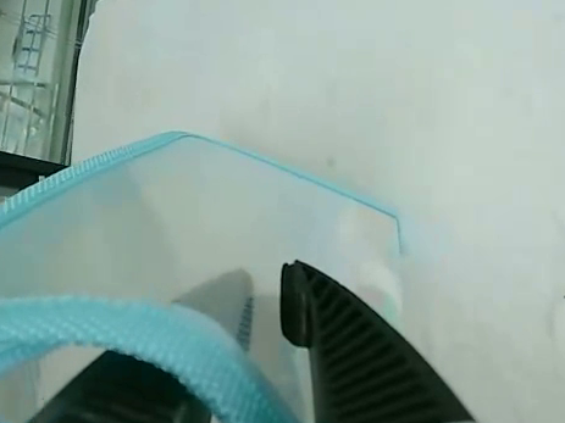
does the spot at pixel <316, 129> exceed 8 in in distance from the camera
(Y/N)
Y
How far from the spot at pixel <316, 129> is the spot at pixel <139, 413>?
about 10.7 in
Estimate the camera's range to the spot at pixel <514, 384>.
about 9.5 in
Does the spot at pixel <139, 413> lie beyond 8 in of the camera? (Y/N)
N
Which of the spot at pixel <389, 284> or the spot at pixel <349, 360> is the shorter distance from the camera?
the spot at pixel <349, 360>
